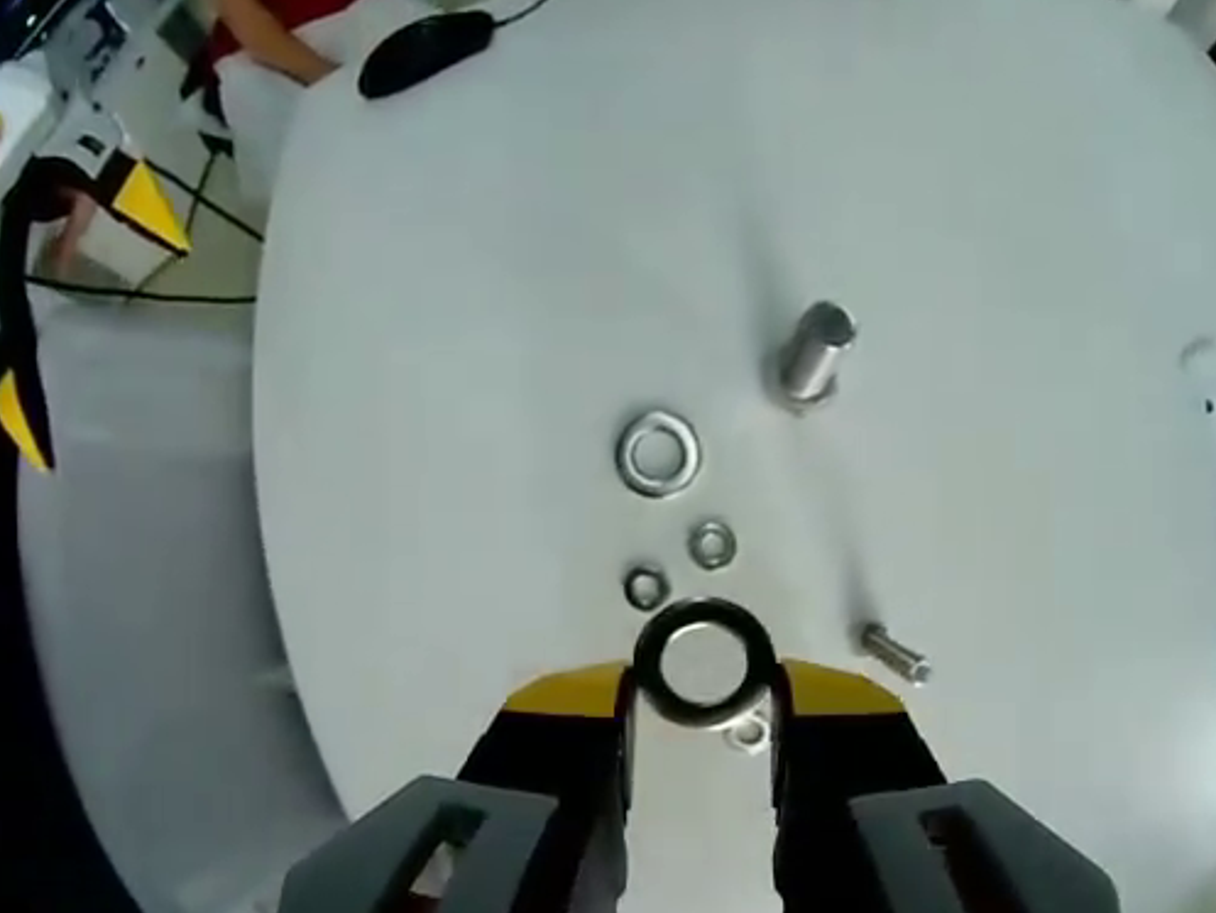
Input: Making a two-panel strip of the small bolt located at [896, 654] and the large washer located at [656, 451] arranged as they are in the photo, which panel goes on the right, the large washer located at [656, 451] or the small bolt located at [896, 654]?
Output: The small bolt
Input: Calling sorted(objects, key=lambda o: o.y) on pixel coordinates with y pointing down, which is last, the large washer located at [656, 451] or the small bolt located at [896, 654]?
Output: The small bolt
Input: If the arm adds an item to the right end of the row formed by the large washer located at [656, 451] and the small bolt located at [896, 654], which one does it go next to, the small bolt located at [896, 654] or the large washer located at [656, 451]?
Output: The small bolt
